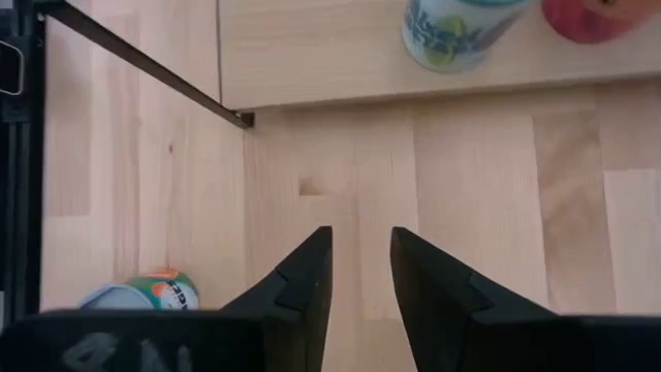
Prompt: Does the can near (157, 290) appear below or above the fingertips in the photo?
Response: Below

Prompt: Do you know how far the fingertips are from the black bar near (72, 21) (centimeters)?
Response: Roughly 12.6 cm

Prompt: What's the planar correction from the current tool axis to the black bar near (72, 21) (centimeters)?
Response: 10.0 cm left, 6.9 cm up

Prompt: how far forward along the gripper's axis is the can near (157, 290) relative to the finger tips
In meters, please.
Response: Roughly 0.097 m

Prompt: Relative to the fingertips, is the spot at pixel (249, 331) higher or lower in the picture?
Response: Lower

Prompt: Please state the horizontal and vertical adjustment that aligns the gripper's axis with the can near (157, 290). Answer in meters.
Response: 0.132 m left, 0.094 m down

